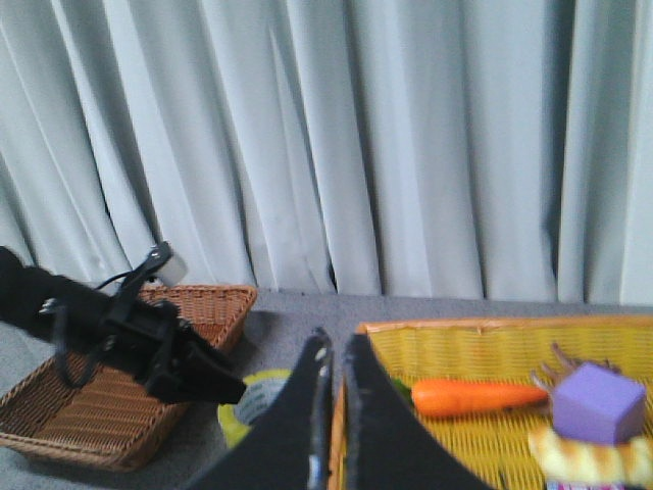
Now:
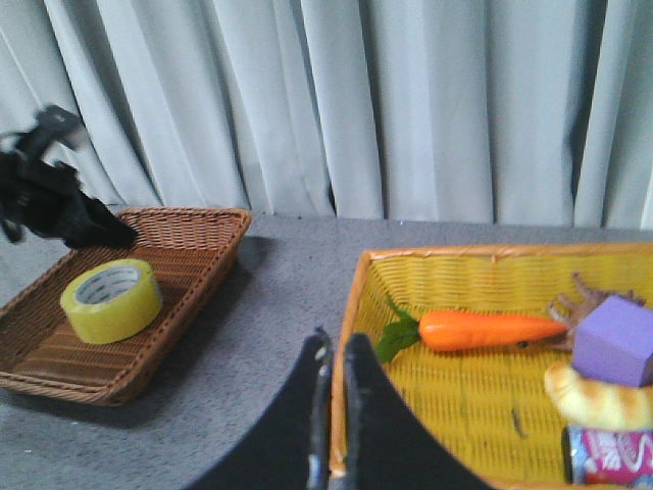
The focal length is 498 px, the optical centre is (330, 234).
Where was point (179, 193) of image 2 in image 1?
[190, 270]
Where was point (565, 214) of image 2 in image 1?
[549, 291]
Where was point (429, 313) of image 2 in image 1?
[420, 381]
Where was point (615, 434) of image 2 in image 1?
[589, 487]
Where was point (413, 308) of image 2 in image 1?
[407, 378]
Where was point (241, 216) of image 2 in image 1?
[247, 292]
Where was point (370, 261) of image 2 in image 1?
[366, 333]
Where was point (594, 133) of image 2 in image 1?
[565, 216]
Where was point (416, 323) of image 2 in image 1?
[410, 390]
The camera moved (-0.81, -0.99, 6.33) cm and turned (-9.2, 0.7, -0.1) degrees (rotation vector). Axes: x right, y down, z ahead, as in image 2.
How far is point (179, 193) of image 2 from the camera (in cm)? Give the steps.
In image 1: (190, 270)
Lens distortion: small
With the camera's turn undone = (190, 270) rotated by (9.2, -0.7, 0.1) degrees = (183, 190)
Parallax in x = 183 - 179 = 4 px, too small to triangulate
Estimated depth ≈ 88.7 cm
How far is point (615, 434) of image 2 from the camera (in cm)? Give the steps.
In image 1: (589, 487)
Lens distortion: small
With the camera's turn undone = (589, 487) rotated by (9.2, -0.7, 0.1) degrees = (565, 392)
Parallax in x = 565 - 615 = -50 px
Pixels from centre = 565 - 330 = 235 px
Depth = (focal length * move right - pixels from centre * move ahead) / parallax = (498 * (-0.81) - 235 * 6.33) / (-50) = (-403.38 - 1487.55) / (-50) = -1890.93 / (-50) = 37.8 cm
